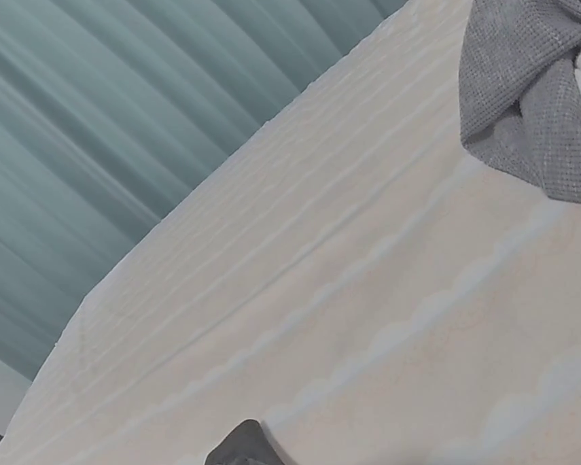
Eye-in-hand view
please estimate depth for the spot at (x=397, y=416)
(Unit: feet)
0.5

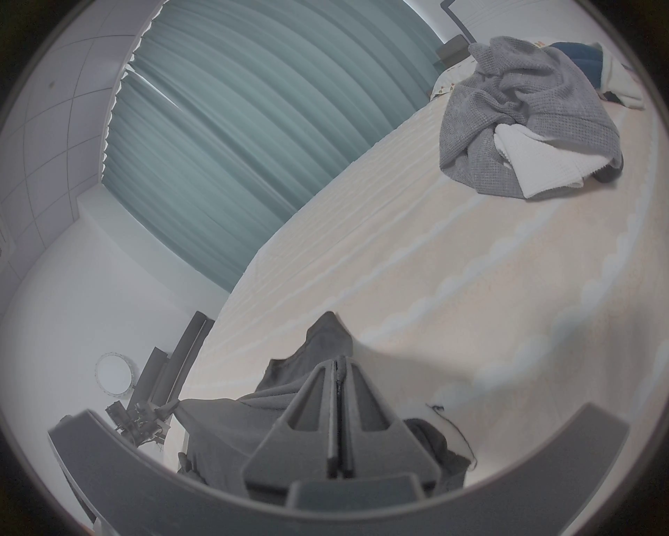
please estimate depth for the spot at (x=252, y=188)
(Unit: feet)
4.5

